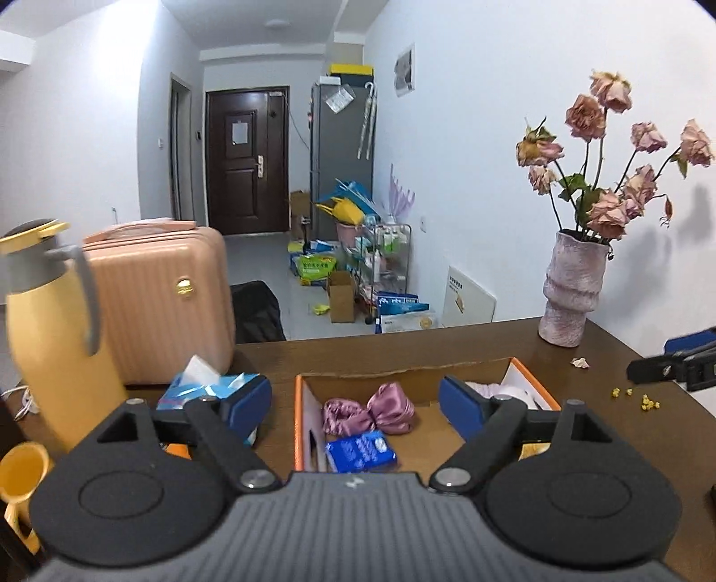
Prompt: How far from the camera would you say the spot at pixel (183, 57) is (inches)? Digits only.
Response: 102.6

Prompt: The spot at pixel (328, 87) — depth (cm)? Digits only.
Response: 252.7

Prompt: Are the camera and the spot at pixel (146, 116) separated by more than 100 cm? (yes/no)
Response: Yes

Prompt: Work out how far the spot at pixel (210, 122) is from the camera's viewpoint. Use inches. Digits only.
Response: 150.5

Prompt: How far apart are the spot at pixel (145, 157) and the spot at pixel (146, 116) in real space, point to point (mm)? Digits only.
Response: 364

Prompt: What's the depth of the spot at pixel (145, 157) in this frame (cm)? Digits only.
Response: 217.5

